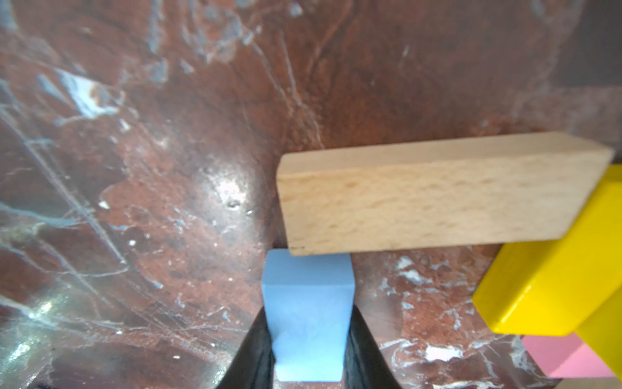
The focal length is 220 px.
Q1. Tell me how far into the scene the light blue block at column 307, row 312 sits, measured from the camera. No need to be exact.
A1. 3 inches

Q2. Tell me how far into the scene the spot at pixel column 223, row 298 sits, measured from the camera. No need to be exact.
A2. 4 inches

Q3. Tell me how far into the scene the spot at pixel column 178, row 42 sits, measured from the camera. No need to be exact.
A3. 2 inches

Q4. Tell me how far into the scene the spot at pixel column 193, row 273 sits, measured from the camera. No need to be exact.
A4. 3 inches

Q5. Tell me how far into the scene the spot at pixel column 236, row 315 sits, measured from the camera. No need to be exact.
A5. 4 inches

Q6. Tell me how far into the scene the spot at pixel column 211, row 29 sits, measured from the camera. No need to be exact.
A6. 2 inches

